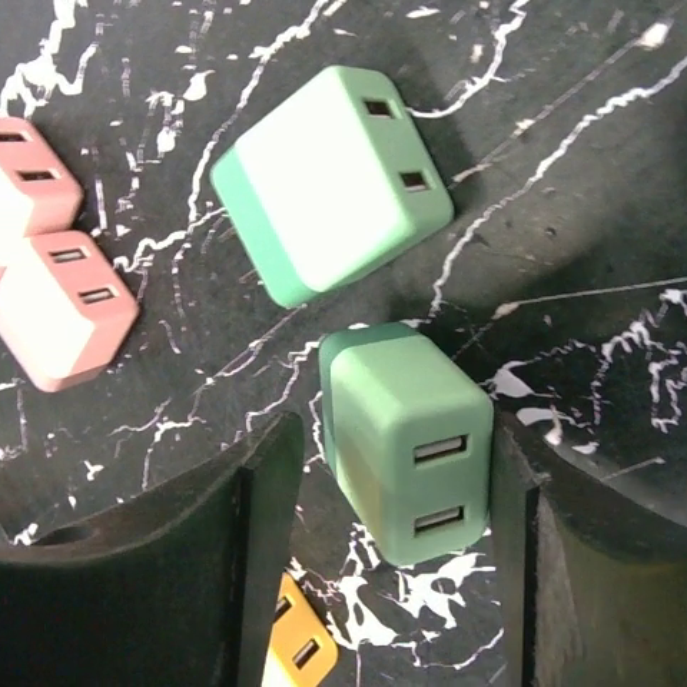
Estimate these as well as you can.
### From the camera's view, would pushing the green socket cube @ (327, 185) on its left side make it slide toward the pink cube @ (66, 308)?
no

### If a sideways scanning beam hits the pink cube @ (66, 308) after the green socket cube @ (327, 185), is it travelling toward the left or right?
left

### Going from the top of the image toward the bottom, which do you get to later: the green socket cube @ (327, 185) or the pink cube @ (66, 308)?
the pink cube

### Moving at the same steady speed straight from the camera, which could the gripper reach last, the pink cube @ (66, 308) or the green socket cube @ (327, 185)?
the pink cube

